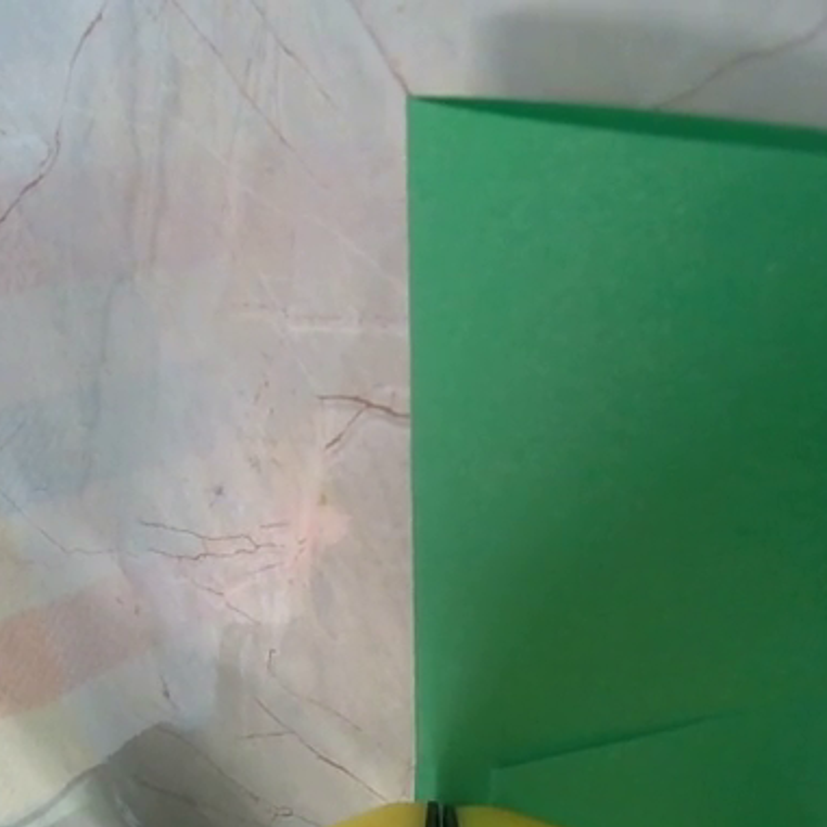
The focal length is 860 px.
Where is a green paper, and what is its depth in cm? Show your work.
Pixel: (775, 400)
Opposite edges: (772, 129), (772, 704)
Span in pixels = 704 - 129 = 575 px
True span ≈ 3.8 cm
Depth = focal length * true span / span in pixels = 860 * 3.8 / 575 = 5.7 cm
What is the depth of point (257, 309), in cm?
8.7
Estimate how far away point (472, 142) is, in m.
0.06
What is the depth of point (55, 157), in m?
0.11
